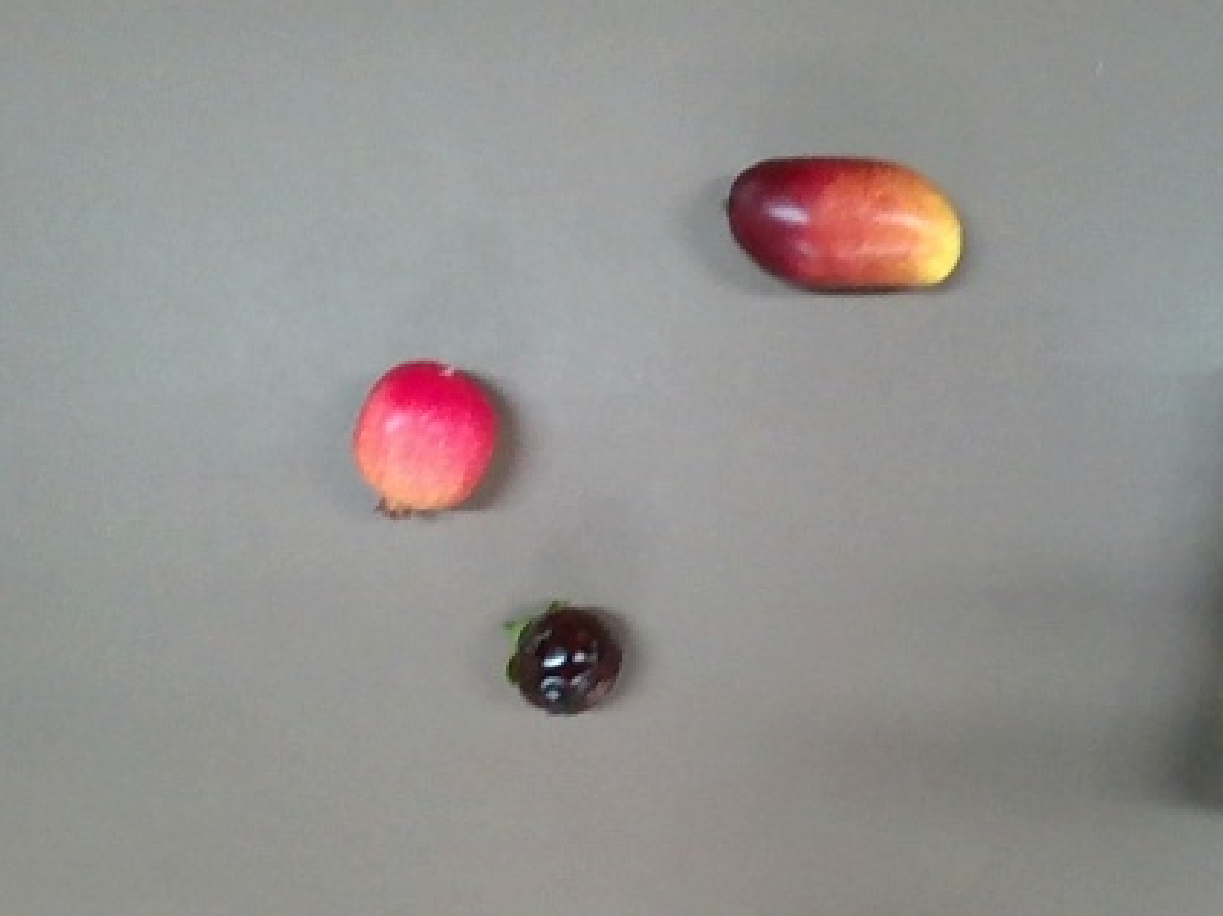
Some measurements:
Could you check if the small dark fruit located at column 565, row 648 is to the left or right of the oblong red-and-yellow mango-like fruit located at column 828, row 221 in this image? Left.
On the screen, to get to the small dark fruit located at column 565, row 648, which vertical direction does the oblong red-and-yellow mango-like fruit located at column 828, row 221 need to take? Down.
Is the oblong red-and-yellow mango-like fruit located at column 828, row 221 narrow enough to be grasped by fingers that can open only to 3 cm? No.
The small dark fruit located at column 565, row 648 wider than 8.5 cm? No.
